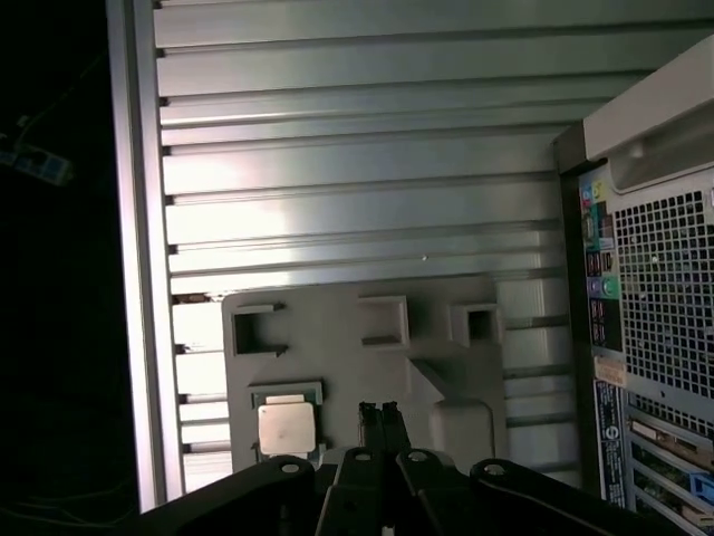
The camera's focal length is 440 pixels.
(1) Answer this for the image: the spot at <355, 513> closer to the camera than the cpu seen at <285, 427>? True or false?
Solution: true
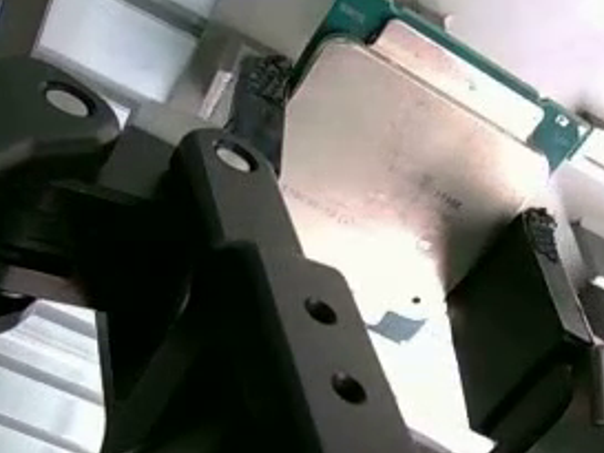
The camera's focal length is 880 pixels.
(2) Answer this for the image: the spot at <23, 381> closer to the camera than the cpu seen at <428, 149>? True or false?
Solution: false
